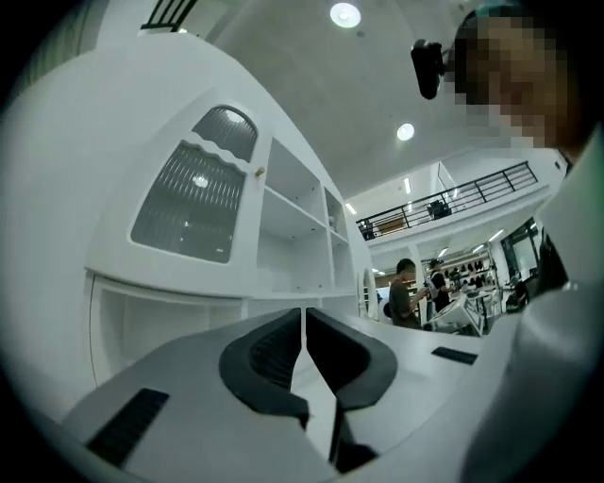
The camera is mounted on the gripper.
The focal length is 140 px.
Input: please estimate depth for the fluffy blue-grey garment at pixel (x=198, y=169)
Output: I'd need a view that shows the fluffy blue-grey garment, and this one doesn't.
Input: So how far away from us is the spot at pixel (x=326, y=163) in this picture?
Output: ~5.02 m
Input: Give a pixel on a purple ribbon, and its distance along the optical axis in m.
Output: No purple ribbon in view, so I can't say.
